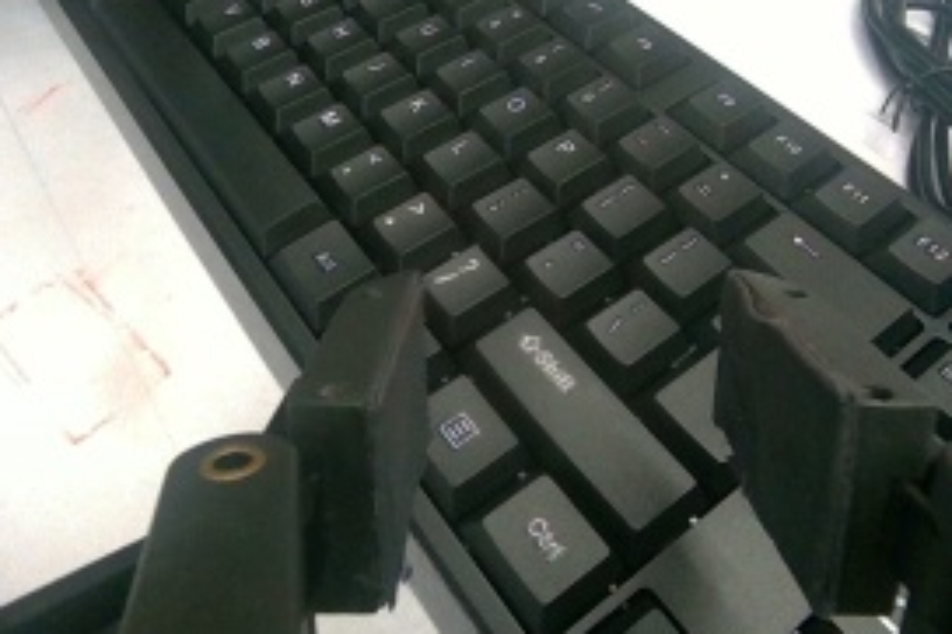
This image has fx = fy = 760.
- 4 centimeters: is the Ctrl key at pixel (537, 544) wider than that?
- no
